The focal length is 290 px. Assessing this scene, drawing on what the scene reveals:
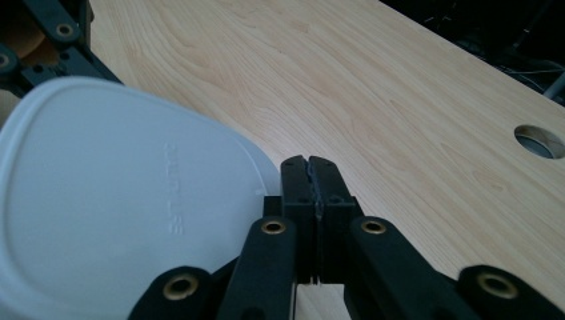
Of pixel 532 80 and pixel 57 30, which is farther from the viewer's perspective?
pixel 532 80

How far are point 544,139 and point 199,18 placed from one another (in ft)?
1.54

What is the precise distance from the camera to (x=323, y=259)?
0.08m

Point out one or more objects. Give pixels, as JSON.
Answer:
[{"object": "lid", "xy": [113, 200]}]

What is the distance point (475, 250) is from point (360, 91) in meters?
0.20

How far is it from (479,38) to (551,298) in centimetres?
193.8

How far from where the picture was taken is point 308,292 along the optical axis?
20.0 centimetres

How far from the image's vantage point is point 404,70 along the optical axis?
1.238ft

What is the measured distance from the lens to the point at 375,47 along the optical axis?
0.41 metres

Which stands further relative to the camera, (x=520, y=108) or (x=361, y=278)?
(x=520, y=108)

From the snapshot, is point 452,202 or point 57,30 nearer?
point 57,30

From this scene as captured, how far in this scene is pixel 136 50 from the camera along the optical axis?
36.9cm

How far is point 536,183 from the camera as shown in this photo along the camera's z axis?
272 millimetres

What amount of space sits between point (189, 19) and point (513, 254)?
47.1 cm

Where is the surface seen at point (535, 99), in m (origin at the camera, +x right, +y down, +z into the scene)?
(0.312, -0.074, 0.355)

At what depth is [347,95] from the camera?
1.107 feet

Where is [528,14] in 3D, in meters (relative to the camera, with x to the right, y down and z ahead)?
(1.339, -0.792, 1.567)

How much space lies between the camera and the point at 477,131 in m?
0.31
